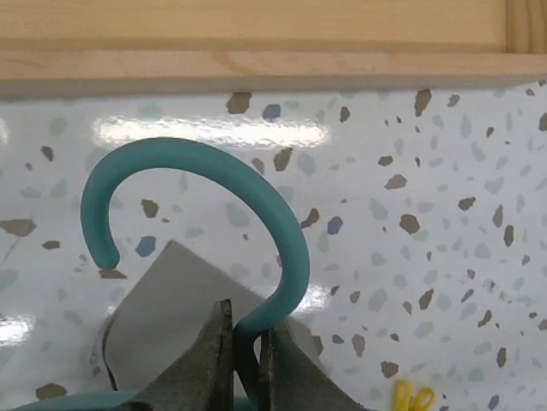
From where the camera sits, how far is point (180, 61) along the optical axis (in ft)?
0.898

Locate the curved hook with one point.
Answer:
(250,199)

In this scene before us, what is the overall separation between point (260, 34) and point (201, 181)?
11.2 cm

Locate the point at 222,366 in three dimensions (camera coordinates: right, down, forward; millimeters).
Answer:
(-10, 33, 93)

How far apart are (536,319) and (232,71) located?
1.267 feet

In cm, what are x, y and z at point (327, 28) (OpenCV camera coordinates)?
(4.0, -13.1, 35.3)

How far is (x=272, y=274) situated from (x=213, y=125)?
12.0 cm

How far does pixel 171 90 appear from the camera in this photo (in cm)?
31.3

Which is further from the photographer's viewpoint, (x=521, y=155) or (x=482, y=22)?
(x=521, y=155)

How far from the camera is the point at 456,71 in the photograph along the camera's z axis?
0.338 m

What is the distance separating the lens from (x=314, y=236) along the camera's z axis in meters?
0.367

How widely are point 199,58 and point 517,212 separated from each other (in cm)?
33.0

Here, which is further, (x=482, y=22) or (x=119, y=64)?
(x=482, y=22)

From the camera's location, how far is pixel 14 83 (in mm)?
257

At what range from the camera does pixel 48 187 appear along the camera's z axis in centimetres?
30.2

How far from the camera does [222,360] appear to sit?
3.77 inches

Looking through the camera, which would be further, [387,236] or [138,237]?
[387,236]

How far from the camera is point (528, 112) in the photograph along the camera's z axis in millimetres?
431
